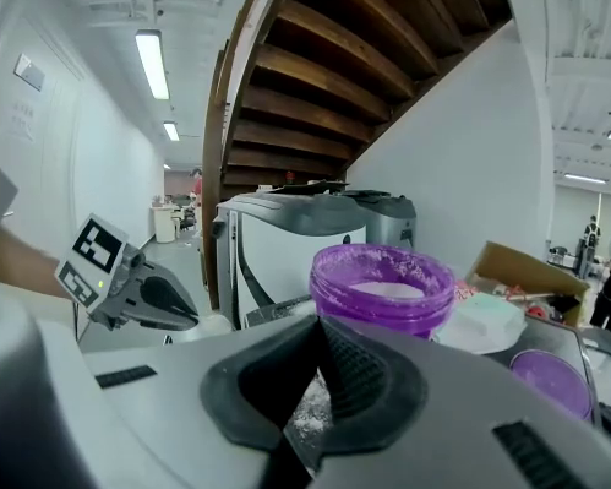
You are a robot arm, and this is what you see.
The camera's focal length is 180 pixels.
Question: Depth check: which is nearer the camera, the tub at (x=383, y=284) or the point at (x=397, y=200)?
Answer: the tub at (x=383, y=284)

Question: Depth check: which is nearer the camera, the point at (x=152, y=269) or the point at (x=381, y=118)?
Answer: the point at (x=152, y=269)

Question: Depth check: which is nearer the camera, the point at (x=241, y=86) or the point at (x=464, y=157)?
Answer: the point at (x=241, y=86)

